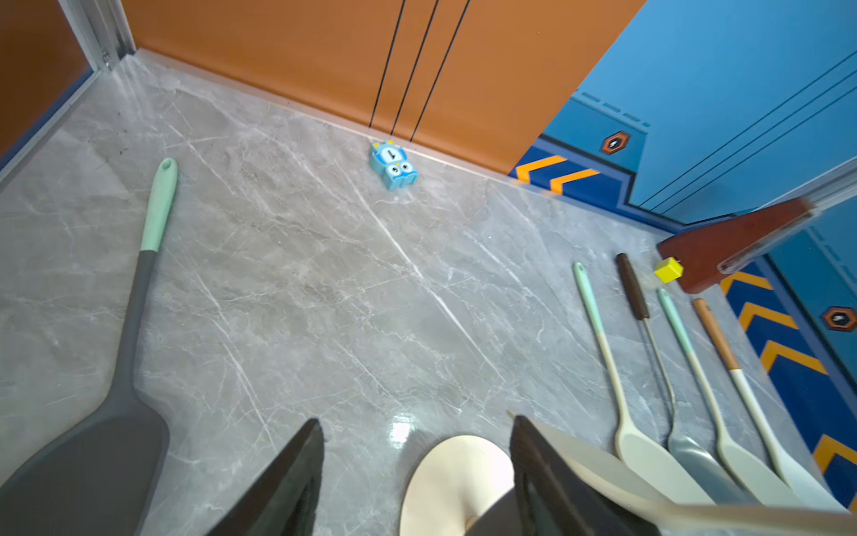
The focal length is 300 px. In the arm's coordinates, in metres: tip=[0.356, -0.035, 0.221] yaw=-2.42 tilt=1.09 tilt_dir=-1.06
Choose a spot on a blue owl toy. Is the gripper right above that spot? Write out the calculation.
Blue owl toy: pixel (388, 159)
Going straight down, the gripper lands at: (327, 459)
Offset right in the image: about 0.026 m
Offset up in the image: about 0.343 m
Image right, in the arm's axes = (cos(yaw), sin(yaw)) = (cos(-2.42), sin(-2.42)) = (-0.751, -0.661)
Image up, in the arm's axes = (-sin(yaw), cos(yaw)) = (0.661, -0.751)
Move = offset right * image right + offset up * image up = 0.026 * (-0.751, -0.661) + 0.343 * (0.661, -0.751) = (0.207, -0.275) m
New position = tip + move = (0.356, -0.035) + (0.207, -0.275) = (0.563, -0.310) m
Distance to move = sqrt(0.207^2 + (-0.275)^2) = 0.344 m
Lined up (within 0.02 m)? 0.344 >= 0.02, so no
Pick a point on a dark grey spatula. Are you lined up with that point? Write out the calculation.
Dark grey spatula: pixel (81, 490)
Going straight down, the gripper lands at: (327, 459)
Offset right in the image: about -0.150 m
Offset up in the image: about -0.017 m
Image right, in the arm's axes = (cos(yaw), sin(yaw)) = (cos(-2.42), sin(-2.42)) = (-0.751, -0.661)
Image up, in the arm's axes = (-sin(yaw), cos(yaw)) = (0.661, -0.751)
Move = offset right * image right + offset up * image up = -0.150 * (-0.751, -0.661) + (-0.017) * (0.661, -0.751) = (0.101, 0.112) m
New position = tip + move = (0.356, -0.035) + (0.101, 0.112) = (0.457, 0.077) m
Distance to move = sqrt(0.101^2 + 0.112^2) = 0.151 m
Lined up (within 0.02 m)? 0.151 >= 0.02, so no
